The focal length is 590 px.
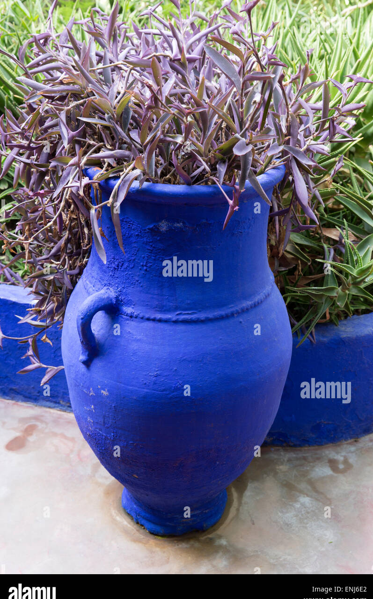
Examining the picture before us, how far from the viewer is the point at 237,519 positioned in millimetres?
1898

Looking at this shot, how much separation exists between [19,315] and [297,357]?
1.06 m

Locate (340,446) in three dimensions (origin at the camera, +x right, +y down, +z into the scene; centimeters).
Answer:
(58, 55, 222)

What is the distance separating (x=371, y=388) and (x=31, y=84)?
1554mm

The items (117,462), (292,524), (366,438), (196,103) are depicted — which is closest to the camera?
(196,103)

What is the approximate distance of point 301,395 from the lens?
211cm

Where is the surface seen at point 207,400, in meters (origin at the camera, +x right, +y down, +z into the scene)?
(0.05, 0.24, 1.40)

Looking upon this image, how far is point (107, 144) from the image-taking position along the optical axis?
1.36 metres

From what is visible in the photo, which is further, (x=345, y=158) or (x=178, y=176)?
(x=345, y=158)

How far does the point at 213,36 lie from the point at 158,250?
0.47 meters

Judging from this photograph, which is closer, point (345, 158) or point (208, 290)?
point (208, 290)

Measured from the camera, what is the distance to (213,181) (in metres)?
1.36

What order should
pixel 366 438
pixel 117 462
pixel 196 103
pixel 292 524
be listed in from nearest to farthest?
1. pixel 196 103
2. pixel 117 462
3. pixel 292 524
4. pixel 366 438

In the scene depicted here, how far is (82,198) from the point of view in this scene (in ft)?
4.53

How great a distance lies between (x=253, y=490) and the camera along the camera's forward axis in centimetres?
201

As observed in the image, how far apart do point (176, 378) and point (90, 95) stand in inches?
27.2

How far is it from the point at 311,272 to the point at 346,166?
1.58ft

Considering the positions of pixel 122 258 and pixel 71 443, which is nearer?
pixel 122 258

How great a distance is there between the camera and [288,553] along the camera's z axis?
1773 millimetres

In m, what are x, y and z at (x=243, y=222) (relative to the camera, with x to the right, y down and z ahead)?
(0.14, -0.18, 1.39)

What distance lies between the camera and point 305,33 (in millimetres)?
3125

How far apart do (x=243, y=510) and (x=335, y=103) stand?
56.7 inches

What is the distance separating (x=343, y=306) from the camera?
2.07 metres
